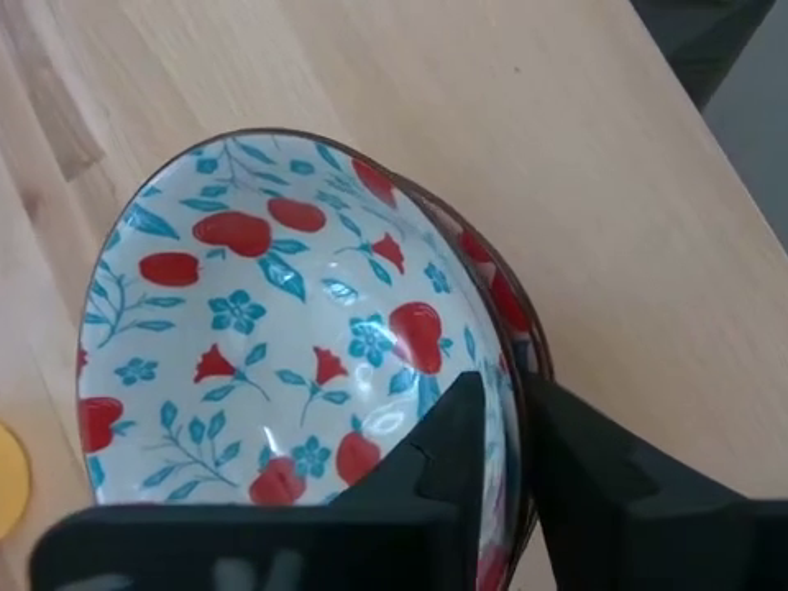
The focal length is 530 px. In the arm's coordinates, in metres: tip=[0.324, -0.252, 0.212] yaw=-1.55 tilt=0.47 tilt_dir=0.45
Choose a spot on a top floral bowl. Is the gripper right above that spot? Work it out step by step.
Top floral bowl: pixel (288, 320)
Spot straight below the gripper: (527, 368)
Offset right in the image ≈ -0.062 m
Offset up in the image ≈ 0.014 m
Image right, in the arm's axes = (cos(yaw), sin(yaw)) = (cos(-1.55), sin(-1.55)) = (0.021, -1.000)
Image up, in the arm's axes = (-sin(yaw), cos(yaw)) = (1.000, 0.021)
Move = offset right · image right + offset up · image up = -0.062 · (0.021, -1.000) + 0.014 · (1.000, 0.021) = (0.013, 0.062) m
Target = tip + move = (0.324, -0.252) + (0.013, 0.062) = (0.337, -0.190) m
Distance to move = √(0.013² + 0.062²) = 0.063 m
Lined up (within 0.02 m)? 0.063 ≥ 0.02, so no
